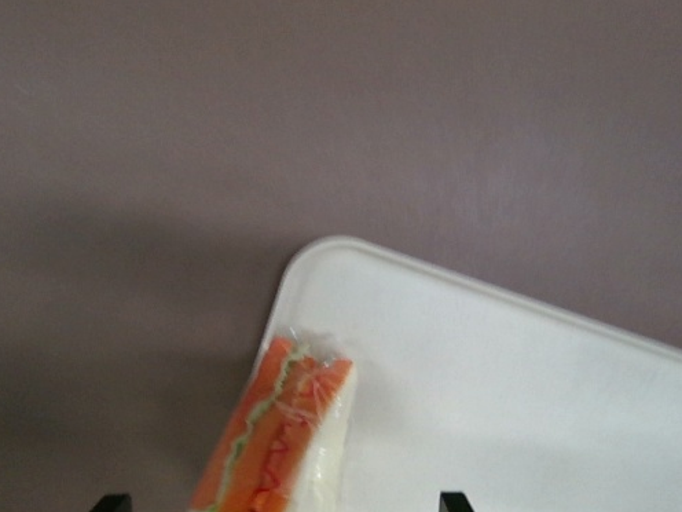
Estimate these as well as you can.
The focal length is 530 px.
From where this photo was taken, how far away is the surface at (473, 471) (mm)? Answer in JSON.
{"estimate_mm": 313}

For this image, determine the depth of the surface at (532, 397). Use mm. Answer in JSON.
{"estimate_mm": 311}

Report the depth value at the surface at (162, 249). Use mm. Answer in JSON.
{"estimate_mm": 308}

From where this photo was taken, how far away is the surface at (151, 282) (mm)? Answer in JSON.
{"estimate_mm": 309}

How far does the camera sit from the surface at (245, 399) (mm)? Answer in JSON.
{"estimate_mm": 291}

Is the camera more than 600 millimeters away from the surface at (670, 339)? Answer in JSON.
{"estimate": false}

